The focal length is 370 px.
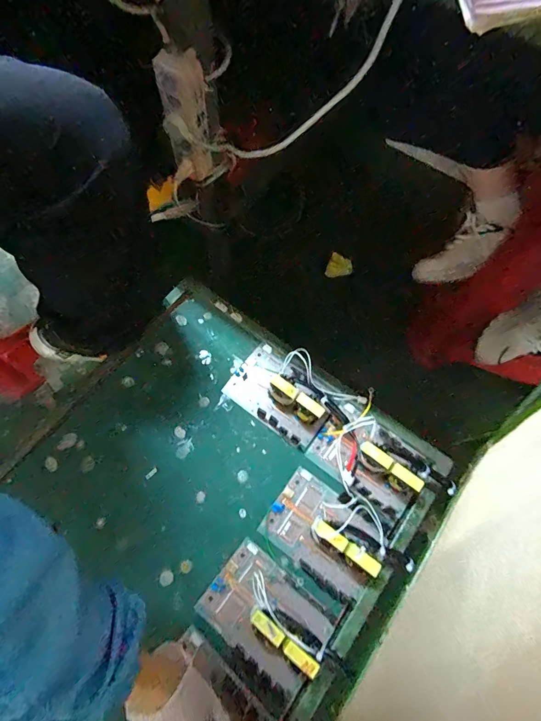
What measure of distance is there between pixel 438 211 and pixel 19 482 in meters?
0.861

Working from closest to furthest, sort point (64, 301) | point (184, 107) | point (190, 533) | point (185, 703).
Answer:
point (185, 703)
point (184, 107)
point (190, 533)
point (64, 301)

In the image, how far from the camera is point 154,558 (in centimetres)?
52.7

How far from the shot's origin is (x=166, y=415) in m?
0.601

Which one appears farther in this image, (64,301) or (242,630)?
(64,301)

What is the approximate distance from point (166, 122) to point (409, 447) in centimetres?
59.2

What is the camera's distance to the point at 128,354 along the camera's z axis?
633 millimetres

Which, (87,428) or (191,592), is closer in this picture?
(191,592)

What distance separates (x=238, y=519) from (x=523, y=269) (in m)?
0.646

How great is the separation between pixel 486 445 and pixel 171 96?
580 millimetres

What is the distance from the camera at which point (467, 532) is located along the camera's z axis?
1.788 feet

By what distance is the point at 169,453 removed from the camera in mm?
581

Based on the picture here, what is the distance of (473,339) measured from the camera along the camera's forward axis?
2.298 feet

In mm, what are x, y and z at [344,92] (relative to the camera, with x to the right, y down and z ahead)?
(78, -280, 386)

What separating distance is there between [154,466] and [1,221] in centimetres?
45.4

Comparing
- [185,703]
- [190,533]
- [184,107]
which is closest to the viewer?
[185,703]

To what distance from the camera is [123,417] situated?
0.597 m

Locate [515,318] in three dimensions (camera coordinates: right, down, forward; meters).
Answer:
(0.432, -0.074, 0.650)

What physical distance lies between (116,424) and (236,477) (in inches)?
8.34

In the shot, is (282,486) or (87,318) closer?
(282,486)

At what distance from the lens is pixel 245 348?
64.0 cm

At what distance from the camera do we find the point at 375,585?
51.3cm

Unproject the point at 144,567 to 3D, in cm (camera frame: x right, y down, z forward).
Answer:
(-17.8, 29.3, 52.1)
